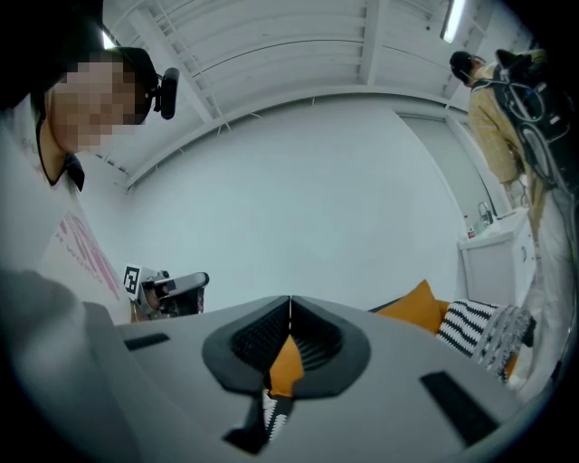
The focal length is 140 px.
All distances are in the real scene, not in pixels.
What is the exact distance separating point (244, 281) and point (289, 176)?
32.16 inches

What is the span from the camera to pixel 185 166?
1.250m

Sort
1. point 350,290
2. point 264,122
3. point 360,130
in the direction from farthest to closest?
point 264,122 → point 360,130 → point 350,290

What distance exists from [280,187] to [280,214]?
21.3 centimetres

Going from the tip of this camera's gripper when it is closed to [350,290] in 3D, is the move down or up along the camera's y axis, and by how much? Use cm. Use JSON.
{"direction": "down", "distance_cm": 32.6}

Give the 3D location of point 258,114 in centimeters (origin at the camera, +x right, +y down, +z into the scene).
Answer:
(-34.9, -126.1, 123.2)

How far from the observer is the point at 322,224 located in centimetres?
86.3

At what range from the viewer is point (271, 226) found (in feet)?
3.007

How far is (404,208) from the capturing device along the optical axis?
0.795 meters

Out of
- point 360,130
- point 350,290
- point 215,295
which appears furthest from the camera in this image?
point 360,130

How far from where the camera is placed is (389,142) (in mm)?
937

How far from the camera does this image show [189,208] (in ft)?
3.574

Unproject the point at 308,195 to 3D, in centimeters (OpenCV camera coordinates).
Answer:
(12.6, -22.5, 92.6)

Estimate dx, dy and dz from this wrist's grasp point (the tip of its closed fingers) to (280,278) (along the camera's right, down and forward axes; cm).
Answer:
(-4.9, 26.7, 71.8)

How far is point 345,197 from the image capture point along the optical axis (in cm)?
88.2

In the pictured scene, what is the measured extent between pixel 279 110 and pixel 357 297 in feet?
6.089

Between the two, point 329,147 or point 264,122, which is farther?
point 264,122

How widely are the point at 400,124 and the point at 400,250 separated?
4.349 feet

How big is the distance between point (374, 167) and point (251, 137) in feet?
3.754

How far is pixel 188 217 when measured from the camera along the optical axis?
1.068m

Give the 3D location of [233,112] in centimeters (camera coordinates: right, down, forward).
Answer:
(-56.5, -116.8, 107.4)

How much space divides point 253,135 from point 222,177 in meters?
0.534

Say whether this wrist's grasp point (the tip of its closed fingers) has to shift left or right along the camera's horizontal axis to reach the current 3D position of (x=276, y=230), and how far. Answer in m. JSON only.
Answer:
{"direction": "left", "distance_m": 0.083}

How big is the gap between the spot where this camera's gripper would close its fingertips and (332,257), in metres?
0.761

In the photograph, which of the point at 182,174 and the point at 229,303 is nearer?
the point at 229,303

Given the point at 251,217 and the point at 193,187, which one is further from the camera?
the point at 193,187

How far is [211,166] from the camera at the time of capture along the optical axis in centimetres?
116.1
